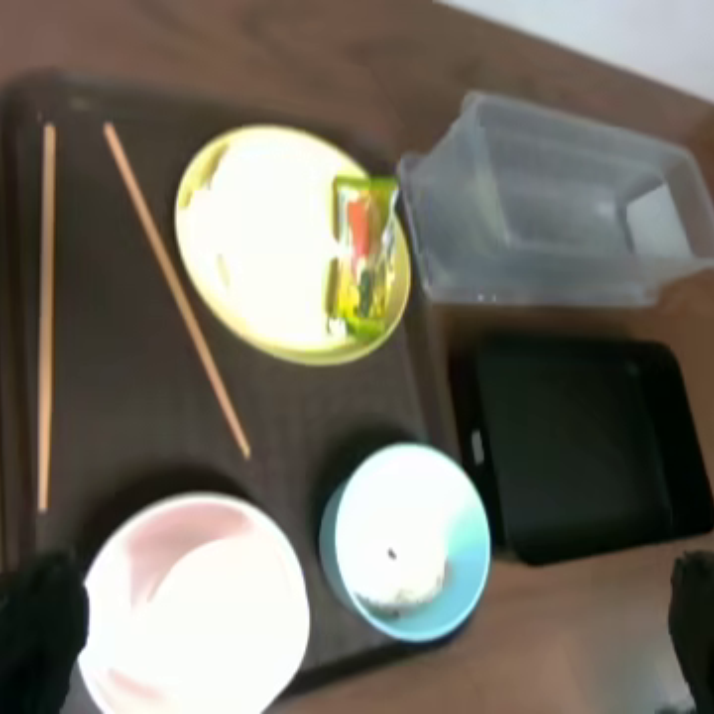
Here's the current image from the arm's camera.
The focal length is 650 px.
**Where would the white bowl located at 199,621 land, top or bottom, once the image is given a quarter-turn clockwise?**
top

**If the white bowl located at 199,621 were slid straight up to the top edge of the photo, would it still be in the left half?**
yes

